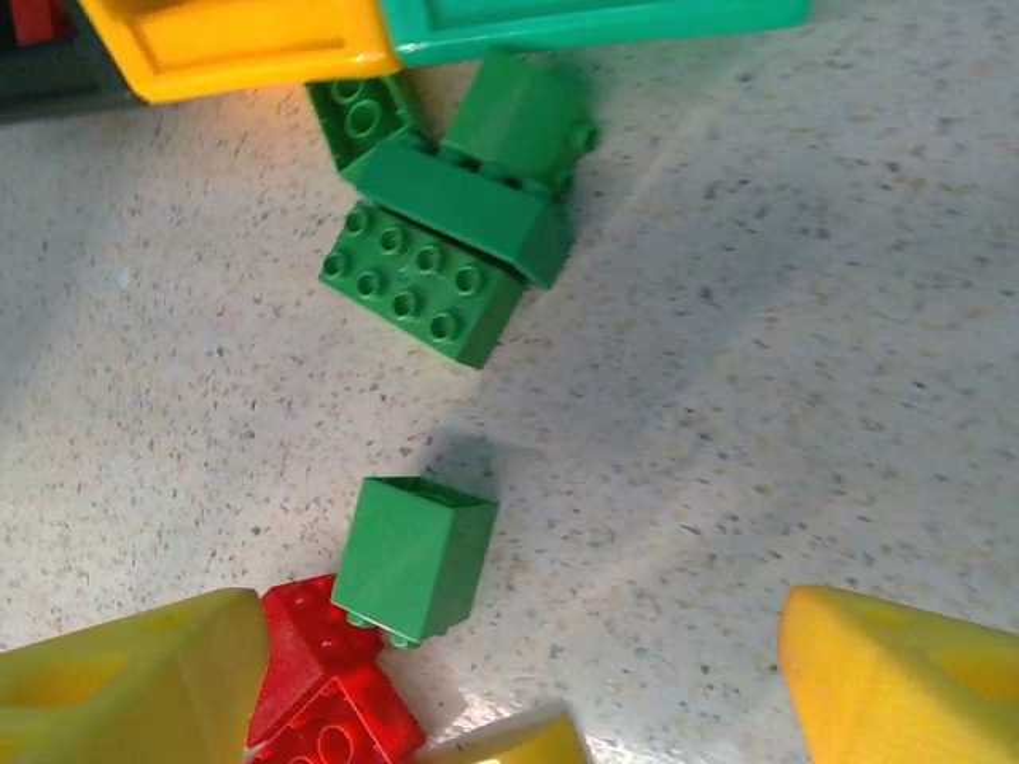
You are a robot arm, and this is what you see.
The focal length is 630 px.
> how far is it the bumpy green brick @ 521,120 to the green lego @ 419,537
Approx. 12.5 centimeters.
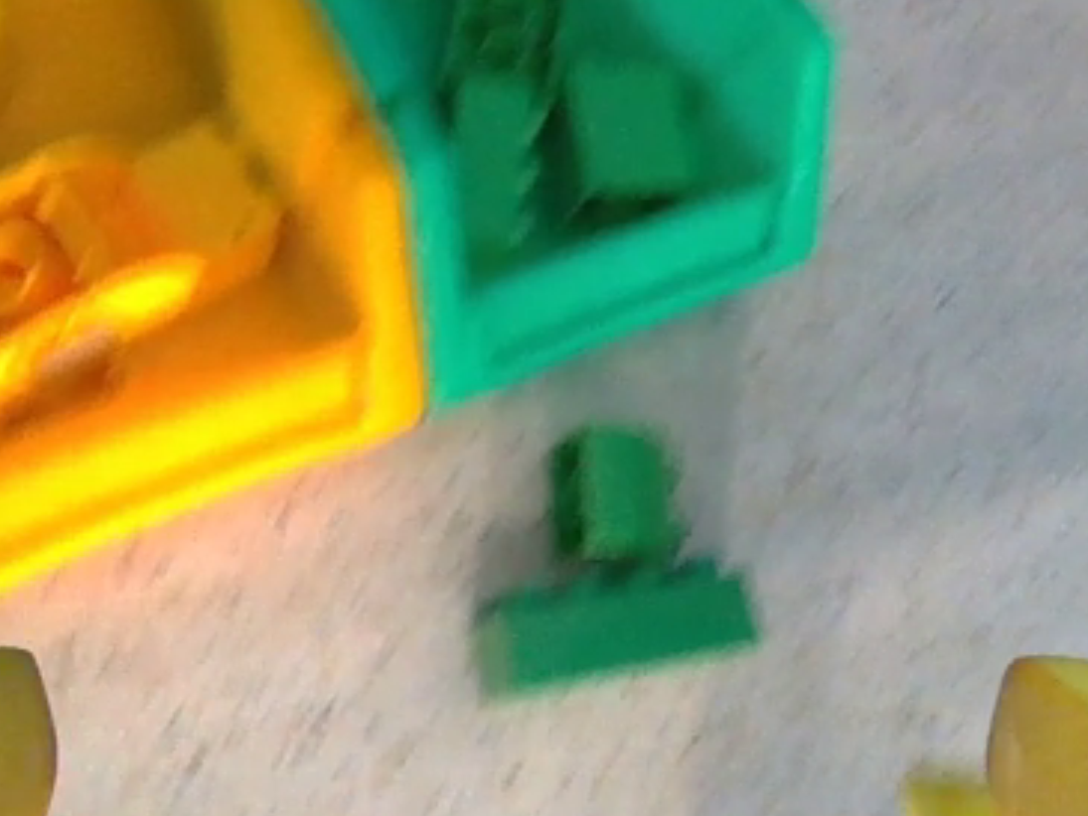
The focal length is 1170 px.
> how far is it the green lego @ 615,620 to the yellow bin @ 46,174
Approx. 16.0 centimeters.
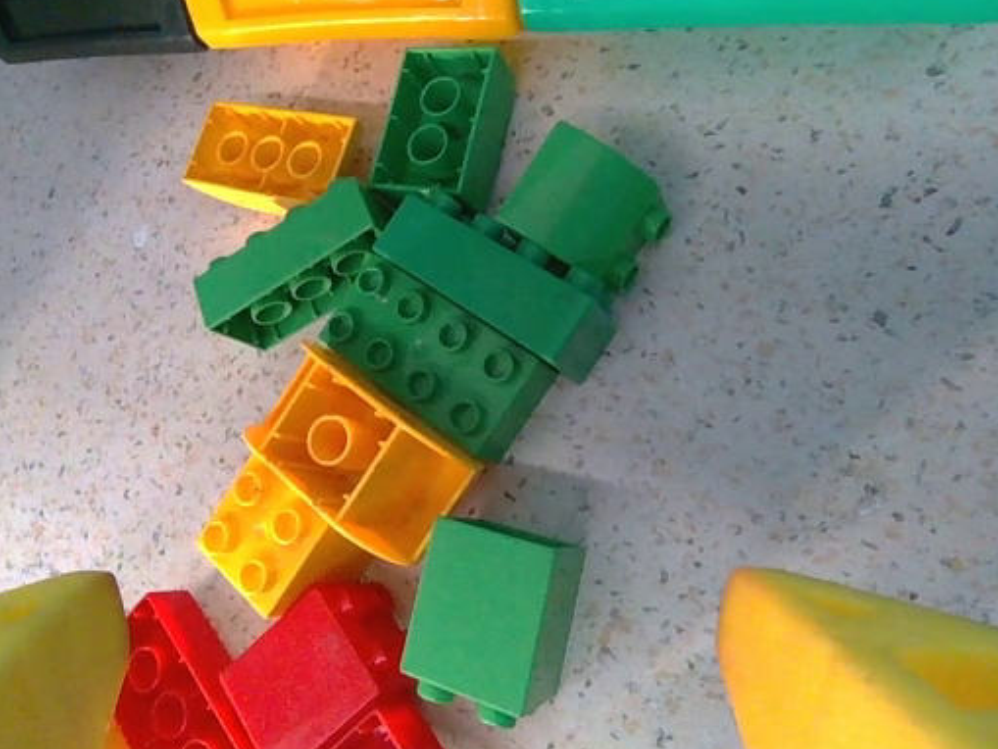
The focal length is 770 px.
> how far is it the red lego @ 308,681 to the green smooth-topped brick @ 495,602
Approx. 5.4 centimeters.
